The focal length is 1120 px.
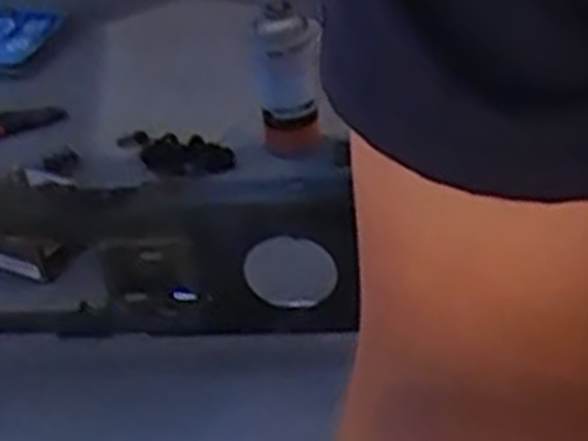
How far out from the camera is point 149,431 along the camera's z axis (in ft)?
3.083

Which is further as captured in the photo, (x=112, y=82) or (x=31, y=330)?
(x=112, y=82)

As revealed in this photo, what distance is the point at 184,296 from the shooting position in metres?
0.960

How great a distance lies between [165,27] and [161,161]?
0.332m

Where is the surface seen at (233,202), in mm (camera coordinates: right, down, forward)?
(-49, -15, 922)

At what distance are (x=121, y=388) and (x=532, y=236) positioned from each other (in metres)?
0.747

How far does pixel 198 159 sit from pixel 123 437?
0.408 meters

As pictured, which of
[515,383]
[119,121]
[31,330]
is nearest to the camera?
[515,383]

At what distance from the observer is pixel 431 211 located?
28.2 cm

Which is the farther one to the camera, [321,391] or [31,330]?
[31,330]

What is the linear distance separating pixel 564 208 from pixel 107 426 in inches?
29.22

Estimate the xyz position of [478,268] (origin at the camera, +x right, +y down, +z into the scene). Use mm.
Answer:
(46, 12, 275)

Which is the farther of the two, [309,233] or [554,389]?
[309,233]

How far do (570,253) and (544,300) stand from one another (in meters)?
0.014

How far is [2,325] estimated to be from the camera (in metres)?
1.094

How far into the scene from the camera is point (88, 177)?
1258mm

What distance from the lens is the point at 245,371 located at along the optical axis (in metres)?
0.959

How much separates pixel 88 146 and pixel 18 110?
3.54 inches

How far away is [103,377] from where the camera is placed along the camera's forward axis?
99.0 centimetres

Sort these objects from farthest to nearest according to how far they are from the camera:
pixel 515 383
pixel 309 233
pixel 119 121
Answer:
pixel 119 121, pixel 309 233, pixel 515 383

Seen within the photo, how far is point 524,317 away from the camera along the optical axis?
0.896ft

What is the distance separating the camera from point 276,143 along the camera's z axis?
4.023 ft

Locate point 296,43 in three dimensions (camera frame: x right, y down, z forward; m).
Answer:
(0.003, -0.186, 1.178)
